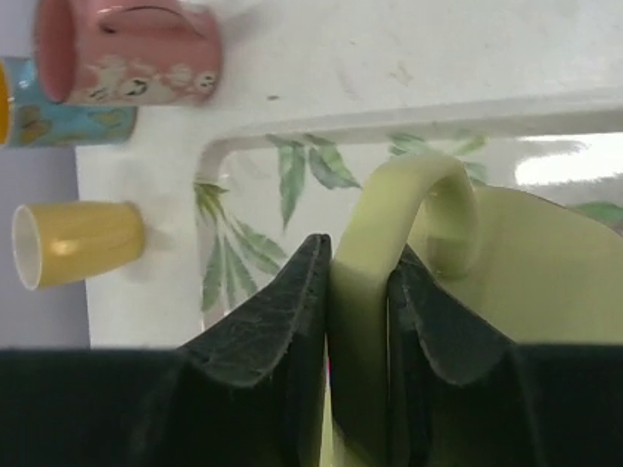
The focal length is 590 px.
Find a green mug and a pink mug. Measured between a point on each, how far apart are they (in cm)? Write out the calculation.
Green mug: pixel (548, 275), depth ≈ 15.0 cm
Pink mug: pixel (126, 45), depth ≈ 41.4 cm
Difference in the image plane ≈ 24.9 cm
Depth difference = 41.4 − 15.0 = 26.4 cm
Distance = √(difference in the image plane² + depth difference²) = √(24.9² + 26.4²) = 36.3 cm
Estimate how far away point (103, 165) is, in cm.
65.7
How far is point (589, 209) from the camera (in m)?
0.27
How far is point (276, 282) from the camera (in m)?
0.11
